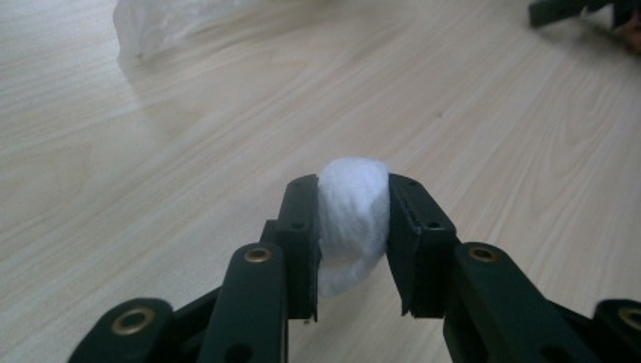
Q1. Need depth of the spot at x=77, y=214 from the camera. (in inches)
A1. Around 5.4 inches.

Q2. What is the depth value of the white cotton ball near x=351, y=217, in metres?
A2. It's about 0.093 metres away.

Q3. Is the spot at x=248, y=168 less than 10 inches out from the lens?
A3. Yes.

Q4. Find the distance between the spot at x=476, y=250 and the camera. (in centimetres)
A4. I'd estimate 7.1 centimetres.

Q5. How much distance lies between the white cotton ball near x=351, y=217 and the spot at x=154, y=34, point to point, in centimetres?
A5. Around 18.0 centimetres.

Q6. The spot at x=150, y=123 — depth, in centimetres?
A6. Depth: 17.0 centimetres.

